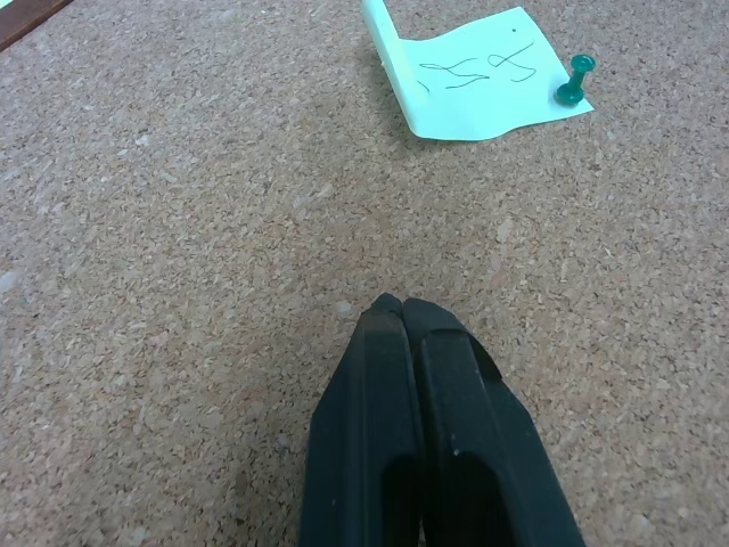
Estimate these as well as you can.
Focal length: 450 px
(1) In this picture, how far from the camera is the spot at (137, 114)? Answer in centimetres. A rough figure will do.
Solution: roughly 14 cm
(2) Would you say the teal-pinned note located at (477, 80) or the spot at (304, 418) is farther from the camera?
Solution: the teal-pinned note located at (477, 80)
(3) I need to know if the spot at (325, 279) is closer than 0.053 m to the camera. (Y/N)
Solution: N
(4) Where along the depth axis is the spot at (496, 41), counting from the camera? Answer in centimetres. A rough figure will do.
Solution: roughly 15 cm
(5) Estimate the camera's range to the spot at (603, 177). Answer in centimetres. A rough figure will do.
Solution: roughly 12 cm
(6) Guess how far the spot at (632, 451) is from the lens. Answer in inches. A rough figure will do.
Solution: roughly 4 in
